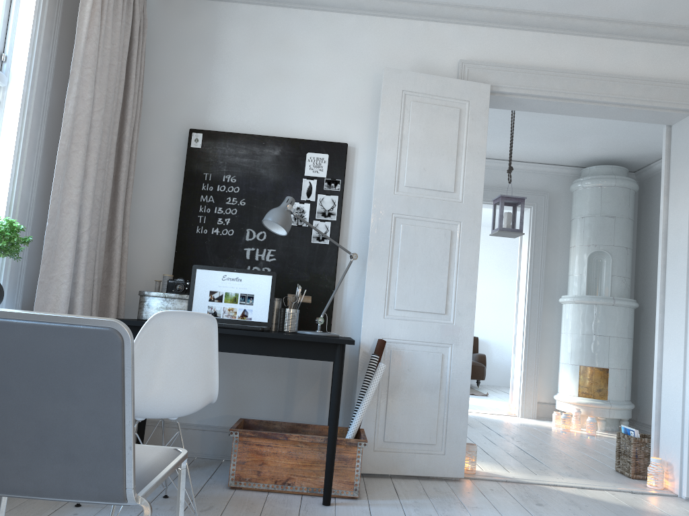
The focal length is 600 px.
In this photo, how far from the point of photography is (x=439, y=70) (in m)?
3.68

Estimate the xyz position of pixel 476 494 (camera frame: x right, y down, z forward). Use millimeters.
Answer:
(696, 1191, 3140)

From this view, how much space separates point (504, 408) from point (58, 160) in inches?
212

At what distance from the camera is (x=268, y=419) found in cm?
347

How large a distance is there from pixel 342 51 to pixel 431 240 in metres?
1.30

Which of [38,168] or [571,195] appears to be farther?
[571,195]

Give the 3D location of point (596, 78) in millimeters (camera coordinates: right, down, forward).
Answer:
(1547, -1168, 3664)

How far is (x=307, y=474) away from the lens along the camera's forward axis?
286cm

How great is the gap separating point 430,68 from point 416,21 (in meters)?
0.31

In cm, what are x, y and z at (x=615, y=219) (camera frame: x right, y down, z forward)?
(278, -51, 613)

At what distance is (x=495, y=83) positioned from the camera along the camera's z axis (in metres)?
3.64

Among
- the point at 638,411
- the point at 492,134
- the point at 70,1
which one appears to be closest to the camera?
the point at 70,1

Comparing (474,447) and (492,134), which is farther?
(492,134)

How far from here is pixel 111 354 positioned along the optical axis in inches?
44.5

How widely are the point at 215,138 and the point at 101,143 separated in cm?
73

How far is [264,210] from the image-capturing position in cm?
352

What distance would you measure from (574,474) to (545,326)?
9.58ft

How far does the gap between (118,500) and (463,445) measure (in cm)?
255

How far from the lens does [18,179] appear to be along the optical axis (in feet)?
8.86

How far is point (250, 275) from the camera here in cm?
316

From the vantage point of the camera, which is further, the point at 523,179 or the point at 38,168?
the point at 523,179

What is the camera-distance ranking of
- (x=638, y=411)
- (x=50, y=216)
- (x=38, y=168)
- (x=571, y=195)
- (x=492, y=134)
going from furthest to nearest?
(x=571, y=195) > (x=638, y=411) > (x=492, y=134) > (x=38, y=168) > (x=50, y=216)

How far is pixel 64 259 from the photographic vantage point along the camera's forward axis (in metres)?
2.72
